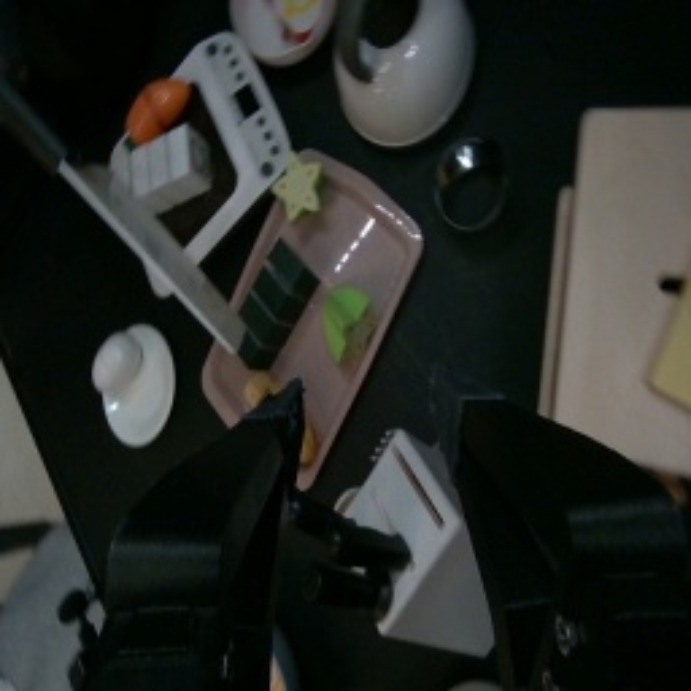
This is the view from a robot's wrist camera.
camera range to the surface at (352, 319) (inches): 14
the surface at (562, 112) depth (inches): 13
sensor-to-surface at (387, 554) distance (inches): 9
the surface at (468, 627) camera distance (inches): 11
the surface at (573, 190) z distance from camera (inches): 13
deeper object, the surface at (317, 492) vs the surface at (541, 543): surface at (317, 492)
Euclidean the surface at (317, 492)–the surface at (468, 627) (inches): 6
